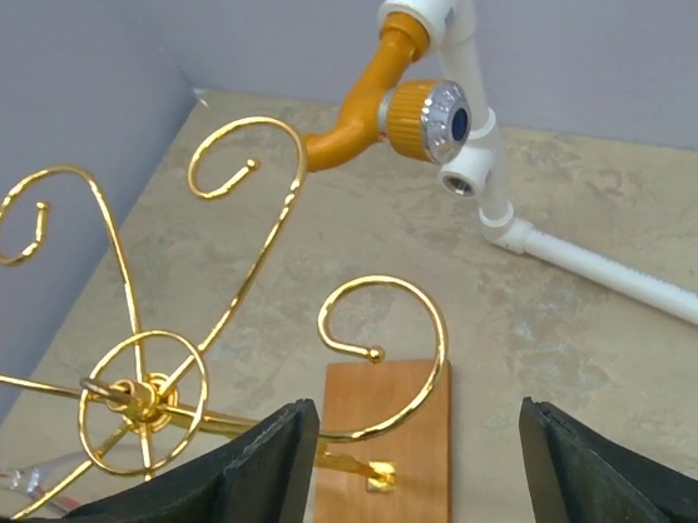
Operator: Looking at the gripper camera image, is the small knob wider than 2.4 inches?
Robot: no
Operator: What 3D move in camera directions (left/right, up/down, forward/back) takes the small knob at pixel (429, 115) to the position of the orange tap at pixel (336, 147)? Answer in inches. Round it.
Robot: left by 2 / down by 0 / forward by 1
